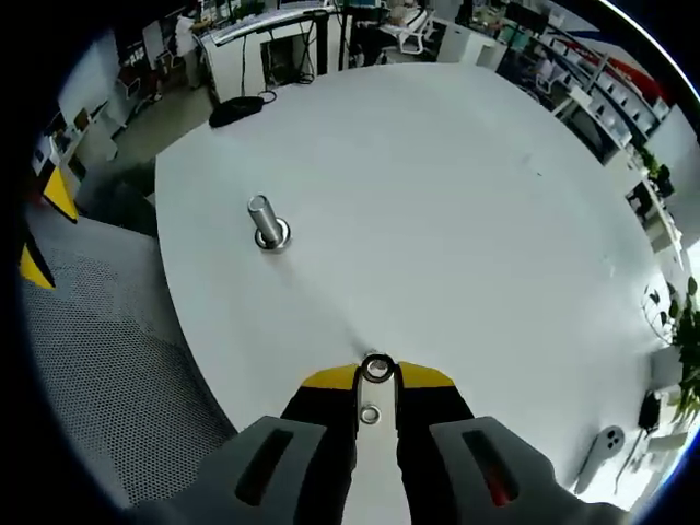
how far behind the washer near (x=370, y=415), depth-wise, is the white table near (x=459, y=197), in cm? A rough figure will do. 10 centimeters
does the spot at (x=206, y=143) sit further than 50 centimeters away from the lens no
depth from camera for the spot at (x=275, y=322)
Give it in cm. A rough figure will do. 20 centimeters
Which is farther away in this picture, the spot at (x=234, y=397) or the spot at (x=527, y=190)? the spot at (x=527, y=190)
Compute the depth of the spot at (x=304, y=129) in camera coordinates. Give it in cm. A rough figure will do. 31 centimeters
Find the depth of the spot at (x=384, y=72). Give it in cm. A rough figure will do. 43 centimeters
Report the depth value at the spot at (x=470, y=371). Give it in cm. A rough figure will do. 20 centimeters
